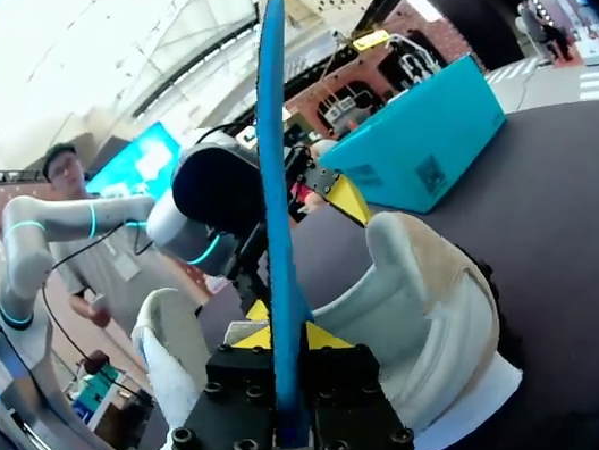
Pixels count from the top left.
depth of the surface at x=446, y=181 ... 293 millimeters
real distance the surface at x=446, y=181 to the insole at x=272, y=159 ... 316 millimeters
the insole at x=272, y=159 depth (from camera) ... 69 millimeters
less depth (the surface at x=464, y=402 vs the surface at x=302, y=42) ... The surface at x=464, y=402
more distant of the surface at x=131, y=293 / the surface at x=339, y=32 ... The surface at x=339, y=32
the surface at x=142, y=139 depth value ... 1280 millimeters
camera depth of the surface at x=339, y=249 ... 427 millimeters
